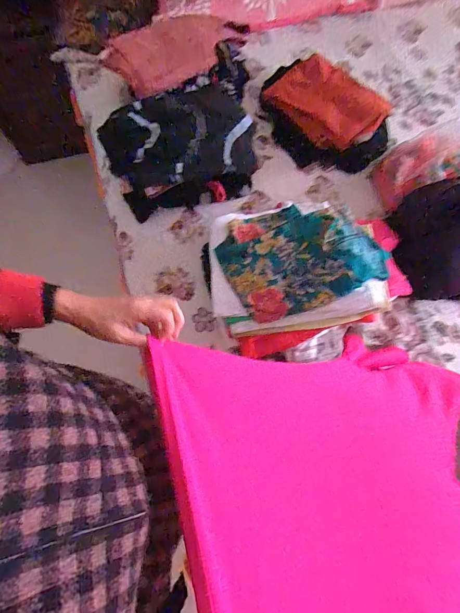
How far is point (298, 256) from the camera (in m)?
0.648
